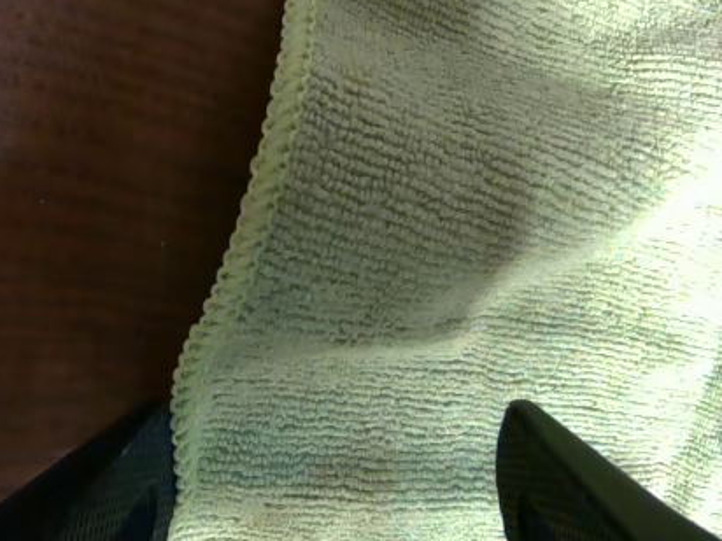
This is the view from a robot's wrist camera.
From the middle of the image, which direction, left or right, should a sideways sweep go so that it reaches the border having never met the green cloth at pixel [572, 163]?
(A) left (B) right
A
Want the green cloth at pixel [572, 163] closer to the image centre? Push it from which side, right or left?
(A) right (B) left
A
